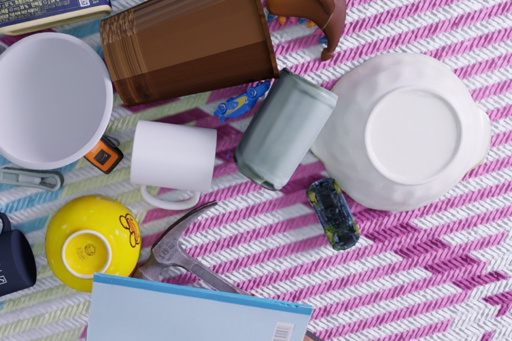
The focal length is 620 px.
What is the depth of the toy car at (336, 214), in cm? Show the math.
Endpoints: (317, 180), (350, 248)
Actual size ≈ 9.0 cm
Apparent size = sqrt((350 - 317)^2 + (248 - 180)^2) = 76 px
Distance from the camera = focal length * actual size / apparent size = 620 * 9.0 / 76 = 73.4 cm
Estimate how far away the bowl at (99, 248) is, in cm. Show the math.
Endpoints: (90, 194), (90, 291)
Actual size ≈ 11.4 cm
Apparent size = 291 - 194 = 97 px
Distance from the camera = focal length * actual size / apparent size = 620 * 11.4 / 97 = 72.9 cm
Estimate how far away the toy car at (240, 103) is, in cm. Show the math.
Endpoints: (213, 114), (272, 83)
Actual size ≈ 7.6 cm
Apparent size = sqrt((272 - 213)^2 + (114 - 83)^2) = 67 px
Distance from the camera = focal length * actual size / apparent size = 620 * 7.6 / 67 = 70.3 cm
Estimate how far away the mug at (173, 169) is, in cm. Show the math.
Endpoints: (173, 123), (173, 210)
Actual size ≈ 10.1 cm
Apparent size = 210 - 123 = 87 px
Distance from the camera = focal length * actual size / apparent size = 620 * 10.1 / 87 = 72.0 cm
